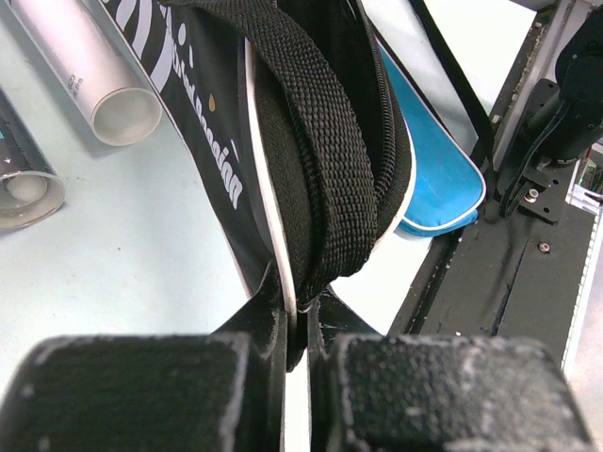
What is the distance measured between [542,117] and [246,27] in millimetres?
388

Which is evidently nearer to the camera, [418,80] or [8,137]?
[8,137]

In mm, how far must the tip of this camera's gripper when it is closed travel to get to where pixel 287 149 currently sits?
63

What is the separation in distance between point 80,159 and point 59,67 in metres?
0.084

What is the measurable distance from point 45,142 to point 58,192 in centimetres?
7.6

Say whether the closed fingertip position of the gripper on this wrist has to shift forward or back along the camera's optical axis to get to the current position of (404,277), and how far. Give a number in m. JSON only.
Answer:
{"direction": "forward", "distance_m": 0.187}

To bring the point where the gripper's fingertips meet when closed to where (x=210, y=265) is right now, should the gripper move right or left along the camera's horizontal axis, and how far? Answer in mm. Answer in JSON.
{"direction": "left", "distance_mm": 80}

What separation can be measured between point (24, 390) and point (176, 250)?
1.000 ft

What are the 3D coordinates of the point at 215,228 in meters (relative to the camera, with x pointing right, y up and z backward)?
(-0.082, 0.001, -0.336)

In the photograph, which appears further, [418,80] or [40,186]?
[418,80]

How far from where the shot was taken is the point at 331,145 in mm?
97

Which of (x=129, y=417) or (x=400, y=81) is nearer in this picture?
(x=129, y=417)

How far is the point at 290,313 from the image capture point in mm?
96

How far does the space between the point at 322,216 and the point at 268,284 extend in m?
0.031

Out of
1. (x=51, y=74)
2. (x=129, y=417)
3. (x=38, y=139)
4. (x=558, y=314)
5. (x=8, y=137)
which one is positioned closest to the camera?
(x=129, y=417)

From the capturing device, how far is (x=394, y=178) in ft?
0.385

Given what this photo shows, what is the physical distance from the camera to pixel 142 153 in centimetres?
36.3

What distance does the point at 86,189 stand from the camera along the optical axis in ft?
1.118

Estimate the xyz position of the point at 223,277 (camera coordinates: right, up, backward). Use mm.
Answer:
(-70, -42, -317)

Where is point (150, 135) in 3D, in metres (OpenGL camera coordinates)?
(-0.157, 0.095, -0.372)

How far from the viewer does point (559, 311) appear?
1.076 ft

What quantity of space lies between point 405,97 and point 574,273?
0.244 meters

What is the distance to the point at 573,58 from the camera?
1.019ft

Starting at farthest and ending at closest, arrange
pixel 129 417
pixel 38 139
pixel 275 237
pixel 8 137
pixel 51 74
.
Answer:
1. pixel 51 74
2. pixel 38 139
3. pixel 8 137
4. pixel 275 237
5. pixel 129 417

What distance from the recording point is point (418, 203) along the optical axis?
1.137 feet

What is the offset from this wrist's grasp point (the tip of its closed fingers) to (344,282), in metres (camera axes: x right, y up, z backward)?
(0.037, -0.030, -0.178)

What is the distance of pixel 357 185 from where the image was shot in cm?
9.9
